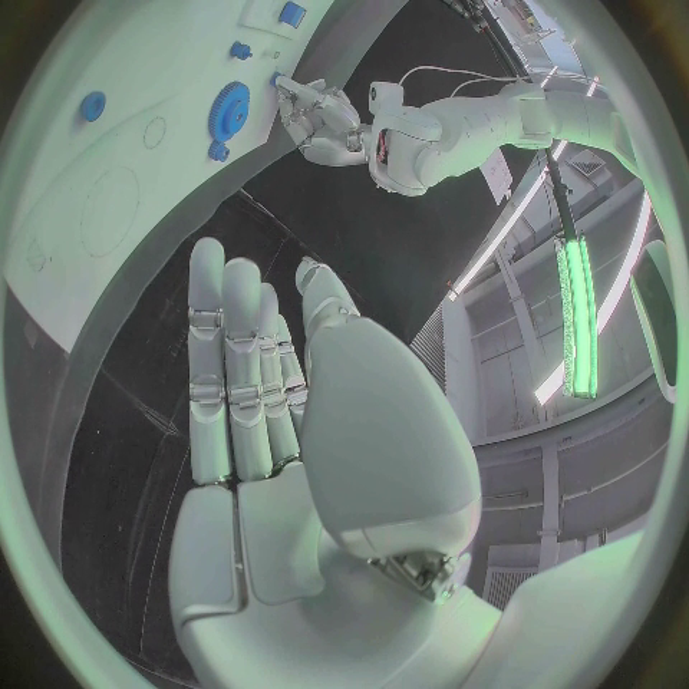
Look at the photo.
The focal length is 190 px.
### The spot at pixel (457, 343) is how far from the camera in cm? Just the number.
204

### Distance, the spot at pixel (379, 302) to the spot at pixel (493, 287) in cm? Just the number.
273

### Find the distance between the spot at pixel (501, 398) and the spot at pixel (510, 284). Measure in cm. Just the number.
118

